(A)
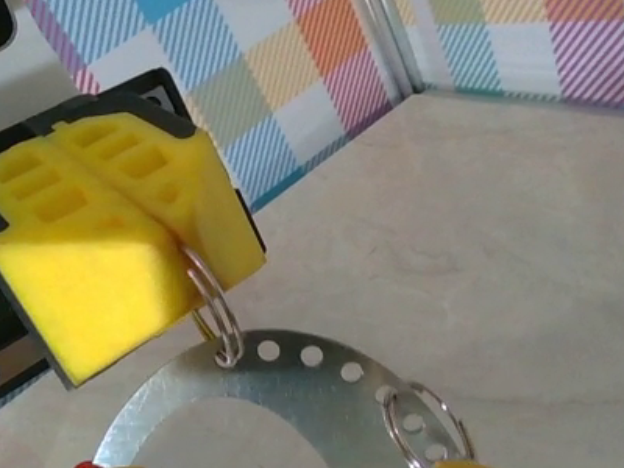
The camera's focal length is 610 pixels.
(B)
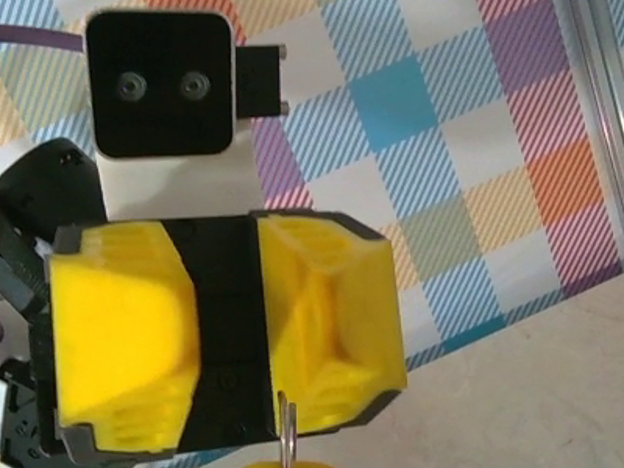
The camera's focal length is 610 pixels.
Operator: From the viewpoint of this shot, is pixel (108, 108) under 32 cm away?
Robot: yep
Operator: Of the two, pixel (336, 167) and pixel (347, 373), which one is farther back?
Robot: pixel (336, 167)
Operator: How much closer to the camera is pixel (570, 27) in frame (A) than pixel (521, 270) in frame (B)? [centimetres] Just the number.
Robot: 15.3
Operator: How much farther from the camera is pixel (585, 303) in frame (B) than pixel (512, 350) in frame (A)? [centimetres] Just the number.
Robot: 28.8
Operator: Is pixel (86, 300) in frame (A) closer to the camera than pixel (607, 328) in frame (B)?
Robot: yep
